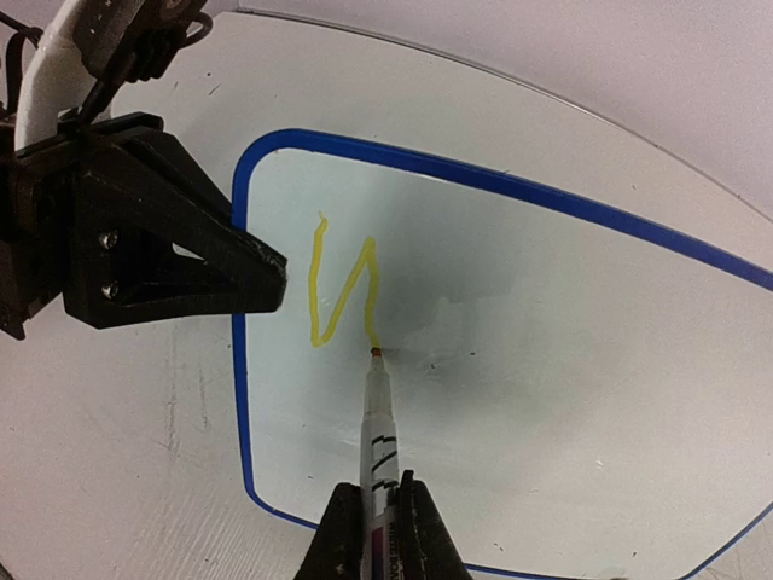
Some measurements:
[request] Looking at the image, is the small blue-framed white whiteboard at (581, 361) situated on the gripper's left or right?
[reply] Right!
[request] Forward distance along the approach axis, fingertips to the marker?
[reply] 5 mm or so.
[request] What left-right and up-down translation of the end effector aligns it with the marker, leaving depth alone?
[reply] Just 2 mm left and 4 mm up.
[request] Estimate the camera's range to the small blue-framed white whiteboard.
[reply] Its depth is about 132 mm.
